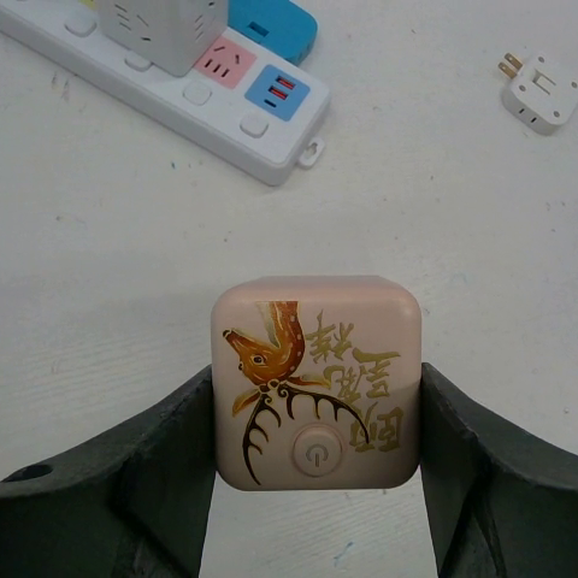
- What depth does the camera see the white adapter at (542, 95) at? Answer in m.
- Approximately 0.387m
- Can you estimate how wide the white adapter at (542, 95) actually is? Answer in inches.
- Approximately 2.9in
